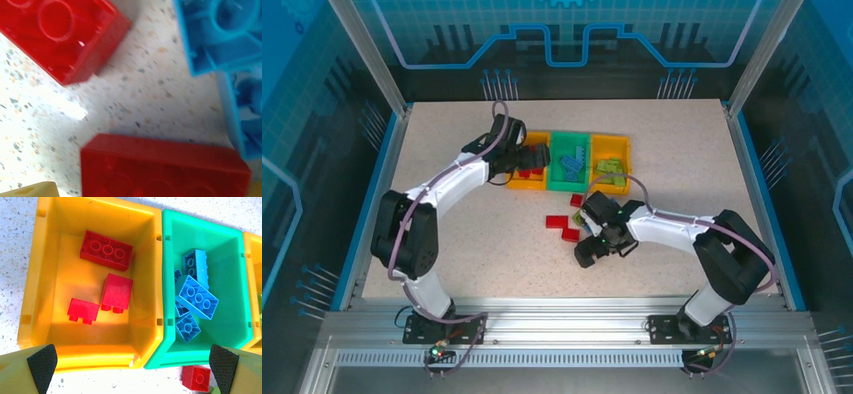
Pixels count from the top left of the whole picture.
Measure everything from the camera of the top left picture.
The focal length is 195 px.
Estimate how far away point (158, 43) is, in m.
0.082
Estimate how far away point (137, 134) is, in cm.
9.5
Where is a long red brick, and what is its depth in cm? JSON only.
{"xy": [164, 189], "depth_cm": 7.8}
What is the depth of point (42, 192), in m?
0.080
